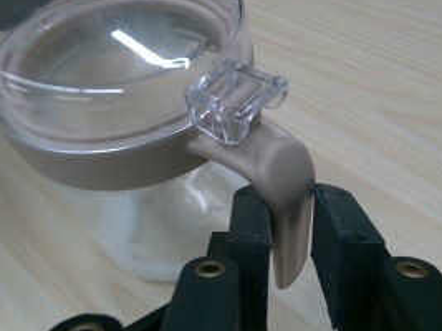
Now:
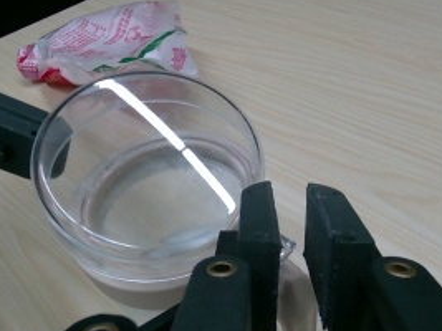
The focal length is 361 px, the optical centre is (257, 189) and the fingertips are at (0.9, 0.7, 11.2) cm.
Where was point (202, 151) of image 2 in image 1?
[171, 10]
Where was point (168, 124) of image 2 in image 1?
out of view
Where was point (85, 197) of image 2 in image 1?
[11, 51]
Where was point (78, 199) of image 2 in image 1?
[2, 52]
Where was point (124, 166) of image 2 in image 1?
[71, 22]
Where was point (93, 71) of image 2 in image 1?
out of view
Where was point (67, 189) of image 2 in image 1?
out of view
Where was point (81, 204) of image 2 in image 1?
[6, 58]
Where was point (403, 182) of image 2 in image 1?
[413, 103]
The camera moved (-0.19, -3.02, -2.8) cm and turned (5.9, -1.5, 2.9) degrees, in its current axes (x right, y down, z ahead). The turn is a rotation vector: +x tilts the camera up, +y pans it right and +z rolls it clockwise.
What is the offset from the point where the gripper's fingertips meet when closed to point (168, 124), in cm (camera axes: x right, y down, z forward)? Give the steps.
Same point in image 1: out of view, so can't triangulate
Depth ≈ 13.9 cm
Right of the camera = (x − centre x) × depth / focal length = (168 − 257) × 13.9 / 361 = -3.4 cm
Down from the camera = (y − centre y) × depth / focal length = (124 − 189) × 13.9 / 361 = -2.5 cm
From the fingertips = (right, down, depth) − fingertips = (-3.4, -2.5, 13.9) − (0.9, 0.7, 11.2) = (-4.3, -3.2, 2.7) cm
Would closing now pinch that exact spot? no
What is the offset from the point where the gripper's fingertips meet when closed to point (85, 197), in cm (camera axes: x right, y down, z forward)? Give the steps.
Same point in image 1: (11, 51)
Lens distortion: small
Corrected for the turn = (11, 51) rotated by (-5.9, 1.5, -2.9) degrees = (26, 106)
Parallax in y = 106 − 197 = -91 px
Pixels from centre = 106 − 189 = -83 px
Depth = (focal length × move down − pixels from centre × move ahead) / parallax = (361 × (-3.02) − (-83) × (-2.8)) / (-91) = (-1090.22 − 232.4) / (-91) = -1322.62 / (-91) = 14.5 cm
Right of the camera = (x − centre x) × depth / focal length = (85 − 257) × 14.5 / 361 = -6.9 cm
Down from the camera = (y − centre y) × depth / focal length = (197 − 189) × 14.5 / 361 = 0.3 cm
From the fingertips = (right, down, depth) − fingertips = (-6.9, 0.3, 14.5) − (0.9, 0.7, 11.2) = (-7.8, -0.4, 3.3) cm
Would closing now pinch that exact spot? no
